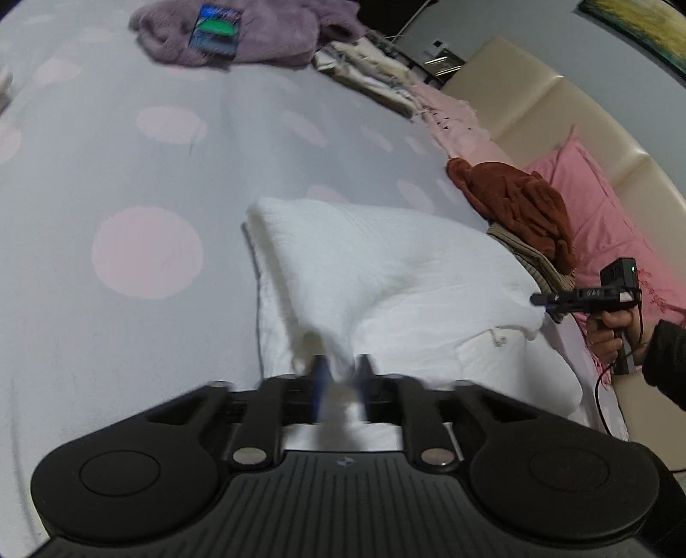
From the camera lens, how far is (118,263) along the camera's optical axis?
0.472 feet

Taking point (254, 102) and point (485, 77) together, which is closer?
point (254, 102)

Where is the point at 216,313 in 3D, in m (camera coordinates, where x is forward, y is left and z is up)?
(0.168, 0.072, -0.016)

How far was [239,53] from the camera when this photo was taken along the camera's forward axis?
0.388 metres

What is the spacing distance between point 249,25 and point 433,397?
0.585 m

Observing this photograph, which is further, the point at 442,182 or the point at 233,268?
the point at 442,182

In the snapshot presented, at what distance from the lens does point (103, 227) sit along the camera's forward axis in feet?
0.483

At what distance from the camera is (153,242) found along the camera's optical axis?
0.543ft

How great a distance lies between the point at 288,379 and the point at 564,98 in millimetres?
1289

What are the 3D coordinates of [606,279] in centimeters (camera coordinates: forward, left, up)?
(38.9, -42.3, 0.7)

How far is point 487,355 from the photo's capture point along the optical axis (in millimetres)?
257

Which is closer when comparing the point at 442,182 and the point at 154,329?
the point at 154,329

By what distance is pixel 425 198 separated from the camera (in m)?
0.460

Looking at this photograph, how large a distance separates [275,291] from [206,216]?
7.5cm

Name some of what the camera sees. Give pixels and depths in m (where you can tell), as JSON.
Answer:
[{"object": "dotted bedspread", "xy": [128, 171], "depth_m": 0.178}, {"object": "purple fleece", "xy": [245, 34], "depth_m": 0.386}, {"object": "white knitted garment", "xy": [386, 266]}, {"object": "rust-brown garment", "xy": [519, 206], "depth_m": 0.583}]

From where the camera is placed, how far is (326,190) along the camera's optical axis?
306 millimetres

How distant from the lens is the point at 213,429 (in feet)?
0.229

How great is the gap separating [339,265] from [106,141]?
0.208 m
